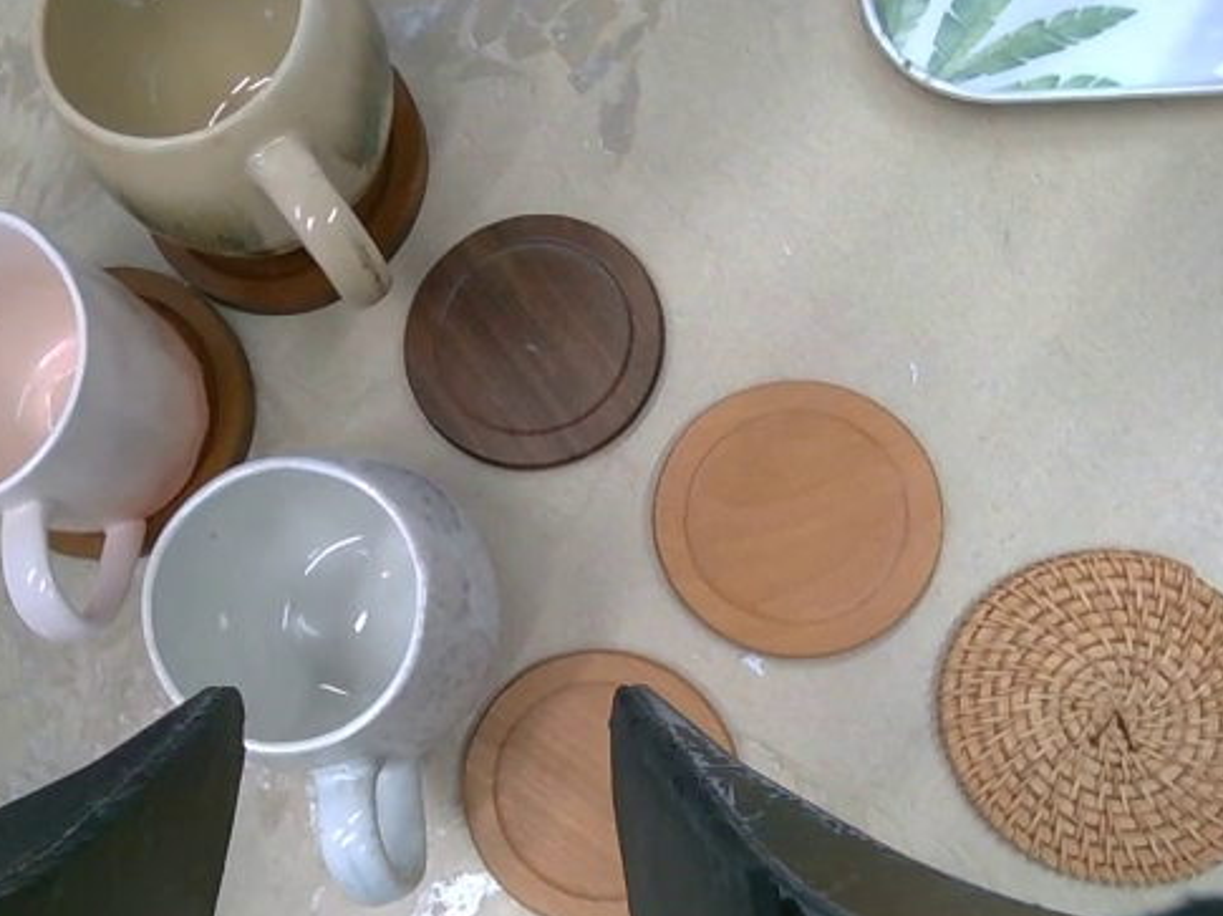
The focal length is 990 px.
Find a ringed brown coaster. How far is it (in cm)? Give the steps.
Position in the image: (1108, 682)
Edges: (1105, 551), (1105, 881)
Apparent size = 881 - 551 = 330 px
True size ~ 9.9 cm
Depth = focal length * true size / apparent size = 990 * 9.9 / 330 = 29.7 cm
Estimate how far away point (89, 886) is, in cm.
8.8
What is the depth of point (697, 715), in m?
0.316
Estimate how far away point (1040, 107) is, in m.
0.320
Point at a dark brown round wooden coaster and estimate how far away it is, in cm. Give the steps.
Position in the image: (535, 321)
Edges: (407, 341), (664, 341)
Apparent size = 664 - 407 = 257 px
True size ~ 8.9 cm
Depth = focal length * true size / apparent size = 990 * 8.9 / 257 = 34.3 cm
